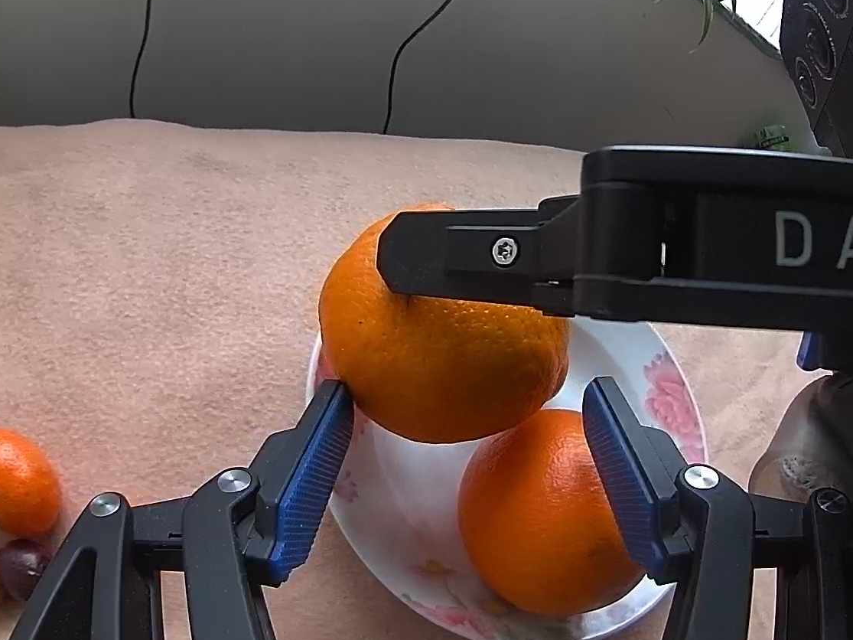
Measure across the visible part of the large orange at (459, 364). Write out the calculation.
Actual size: about 6.5 cm
Edges: (324, 282), (535, 411)
Size in the image = sqrt((535 - 324)^2 + (411 - 282)^2) = 247 px
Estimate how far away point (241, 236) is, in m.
0.200
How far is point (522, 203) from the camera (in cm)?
30.6
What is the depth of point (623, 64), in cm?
50.0
